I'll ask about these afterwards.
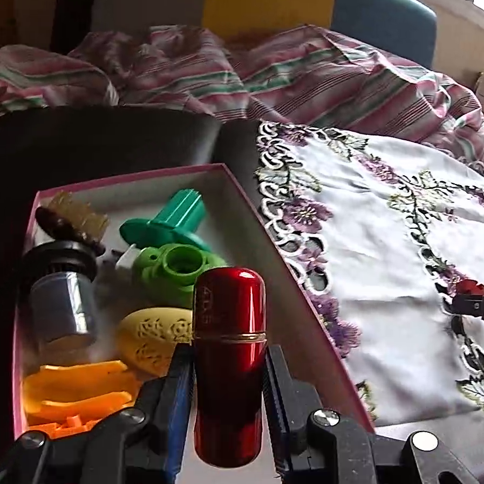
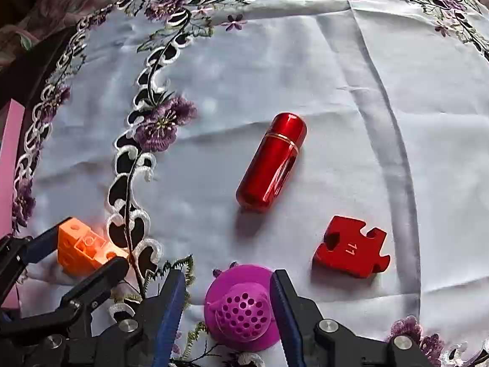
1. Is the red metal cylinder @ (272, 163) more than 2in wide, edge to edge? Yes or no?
No.
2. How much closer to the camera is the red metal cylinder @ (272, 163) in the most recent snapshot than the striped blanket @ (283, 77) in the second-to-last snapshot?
19.2in.
